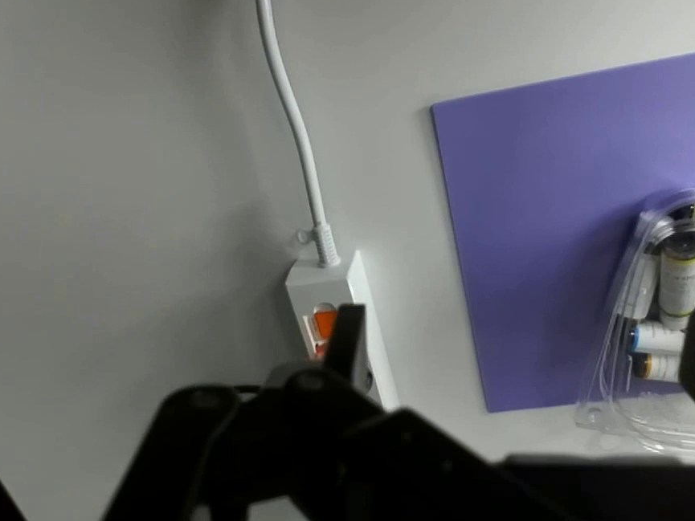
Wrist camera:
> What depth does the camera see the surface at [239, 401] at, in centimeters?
11.4 centimeters
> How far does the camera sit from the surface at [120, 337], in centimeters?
51.0 centimeters
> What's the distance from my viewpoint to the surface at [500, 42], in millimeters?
349 millimeters
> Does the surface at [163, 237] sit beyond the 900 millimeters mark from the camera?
no
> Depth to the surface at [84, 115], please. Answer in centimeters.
42.1 centimeters
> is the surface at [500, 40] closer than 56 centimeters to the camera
yes
